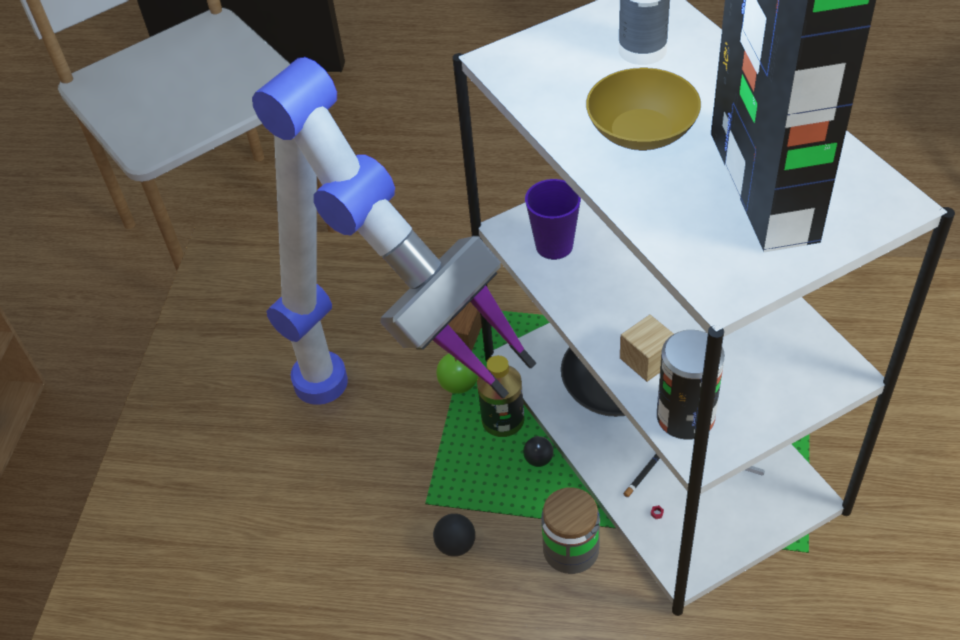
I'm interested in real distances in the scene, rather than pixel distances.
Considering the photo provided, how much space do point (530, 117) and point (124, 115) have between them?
148.6cm

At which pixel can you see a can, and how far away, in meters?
[683,383], 1.198 meters

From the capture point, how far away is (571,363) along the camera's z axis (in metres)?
1.669

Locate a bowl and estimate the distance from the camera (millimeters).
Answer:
[643,107], 1224 millimeters

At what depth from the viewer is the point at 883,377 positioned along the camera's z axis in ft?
4.316

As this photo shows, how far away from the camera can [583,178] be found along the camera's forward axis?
3.830 ft

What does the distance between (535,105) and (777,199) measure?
1.064ft

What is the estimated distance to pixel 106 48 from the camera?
339.7 cm

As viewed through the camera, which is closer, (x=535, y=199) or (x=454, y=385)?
(x=535, y=199)

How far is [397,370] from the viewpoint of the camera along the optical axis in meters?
1.742

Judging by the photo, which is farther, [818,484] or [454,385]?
[454,385]

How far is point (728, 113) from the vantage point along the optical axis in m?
1.120

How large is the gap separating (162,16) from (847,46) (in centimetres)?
261.9

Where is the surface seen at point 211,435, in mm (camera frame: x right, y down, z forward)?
(-396, 170, 1688)

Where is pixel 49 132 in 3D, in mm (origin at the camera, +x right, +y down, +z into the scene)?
(-1191, -519, 3163)

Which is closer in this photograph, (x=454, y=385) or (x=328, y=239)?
(x=454, y=385)

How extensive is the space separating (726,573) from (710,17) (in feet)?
7.229

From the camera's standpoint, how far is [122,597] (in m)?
1.527

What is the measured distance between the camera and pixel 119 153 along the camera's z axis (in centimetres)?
237.6
